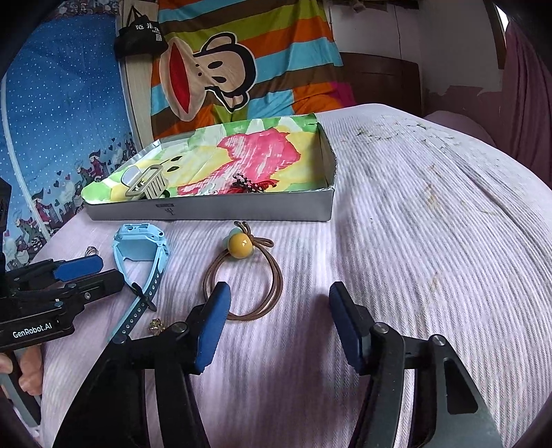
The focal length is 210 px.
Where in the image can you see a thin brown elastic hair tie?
(245, 286)

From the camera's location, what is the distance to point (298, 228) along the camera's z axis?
179 millimetres

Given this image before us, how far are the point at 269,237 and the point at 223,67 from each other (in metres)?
1.474

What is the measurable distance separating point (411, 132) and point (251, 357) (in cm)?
37.2

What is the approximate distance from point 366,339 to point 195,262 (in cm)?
13.7

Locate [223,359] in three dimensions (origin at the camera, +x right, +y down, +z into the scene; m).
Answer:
(-0.031, 0.073, 0.103)

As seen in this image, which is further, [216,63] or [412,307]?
[216,63]

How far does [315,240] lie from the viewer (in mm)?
165

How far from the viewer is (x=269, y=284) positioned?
135 mm

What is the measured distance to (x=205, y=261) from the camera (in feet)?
0.522

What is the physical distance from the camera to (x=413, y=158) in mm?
220

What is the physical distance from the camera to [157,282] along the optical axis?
14.9cm

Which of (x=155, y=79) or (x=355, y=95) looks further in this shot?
(x=355, y=95)

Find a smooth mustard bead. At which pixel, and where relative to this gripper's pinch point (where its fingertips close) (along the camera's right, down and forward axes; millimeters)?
[240,245], offset (-26, -27, 14)

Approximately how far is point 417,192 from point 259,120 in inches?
11.85

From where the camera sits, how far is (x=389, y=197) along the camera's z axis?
7.03 inches

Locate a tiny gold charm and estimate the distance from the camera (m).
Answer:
(156, 325), 0.125 m

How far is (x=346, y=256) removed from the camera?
14.3 centimetres

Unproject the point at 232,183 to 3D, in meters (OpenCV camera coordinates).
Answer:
(-0.055, -0.061, 0.251)

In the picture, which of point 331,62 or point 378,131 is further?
point 331,62
